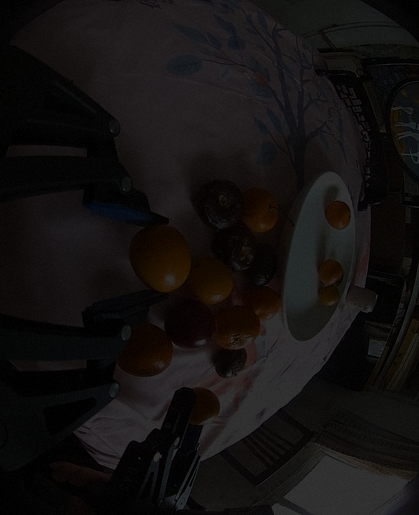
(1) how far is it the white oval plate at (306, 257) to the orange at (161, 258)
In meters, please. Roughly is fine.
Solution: 0.22 m
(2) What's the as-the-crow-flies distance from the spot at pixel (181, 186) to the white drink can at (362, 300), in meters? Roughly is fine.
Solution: 0.54 m
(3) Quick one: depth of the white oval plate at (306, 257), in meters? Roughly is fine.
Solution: 0.26 m
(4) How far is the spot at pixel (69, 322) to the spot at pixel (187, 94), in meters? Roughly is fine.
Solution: 0.21 m
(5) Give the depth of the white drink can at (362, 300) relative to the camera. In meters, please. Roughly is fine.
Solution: 0.42 m
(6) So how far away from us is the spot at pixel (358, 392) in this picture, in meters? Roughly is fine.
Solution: 0.99 m
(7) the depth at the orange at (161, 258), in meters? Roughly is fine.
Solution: 0.10 m
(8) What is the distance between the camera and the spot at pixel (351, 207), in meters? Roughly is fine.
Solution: 0.29 m
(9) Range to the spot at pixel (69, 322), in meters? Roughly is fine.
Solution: 0.11 m
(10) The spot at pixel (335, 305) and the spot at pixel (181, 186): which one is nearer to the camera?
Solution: The spot at pixel (181, 186)
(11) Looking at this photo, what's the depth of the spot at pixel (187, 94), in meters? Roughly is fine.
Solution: 0.13 m
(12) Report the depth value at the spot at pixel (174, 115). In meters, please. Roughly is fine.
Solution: 0.13 m
